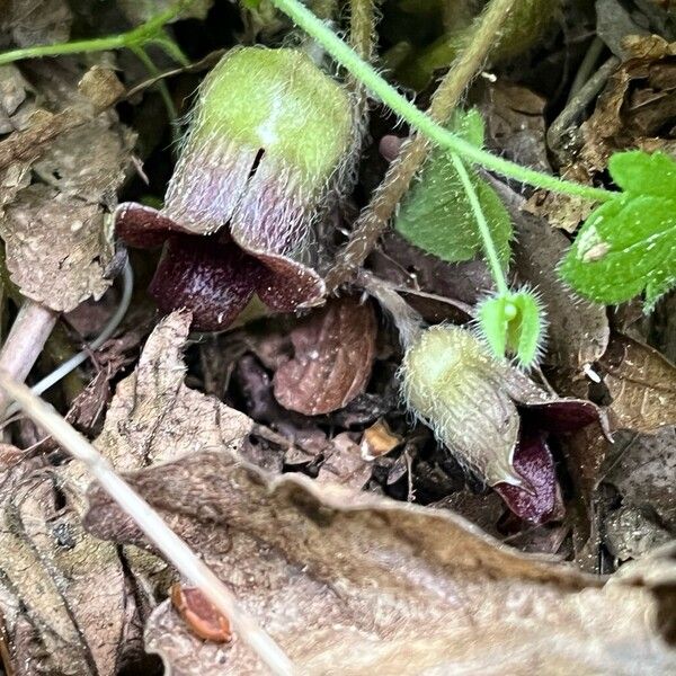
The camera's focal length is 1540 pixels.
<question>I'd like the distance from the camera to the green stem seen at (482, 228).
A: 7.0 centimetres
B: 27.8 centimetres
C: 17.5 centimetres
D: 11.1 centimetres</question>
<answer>D: 11.1 centimetres</answer>
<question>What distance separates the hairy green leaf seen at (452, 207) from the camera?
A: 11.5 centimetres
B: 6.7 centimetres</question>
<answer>A: 11.5 centimetres</answer>
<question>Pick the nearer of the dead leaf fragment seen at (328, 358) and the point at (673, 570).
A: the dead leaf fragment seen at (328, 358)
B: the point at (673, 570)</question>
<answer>B: the point at (673, 570)</answer>
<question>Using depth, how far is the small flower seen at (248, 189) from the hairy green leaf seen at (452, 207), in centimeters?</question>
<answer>1.6 centimetres</answer>
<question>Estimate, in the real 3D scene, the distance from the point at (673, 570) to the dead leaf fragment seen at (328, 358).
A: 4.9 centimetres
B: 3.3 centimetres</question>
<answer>B: 3.3 centimetres</answer>
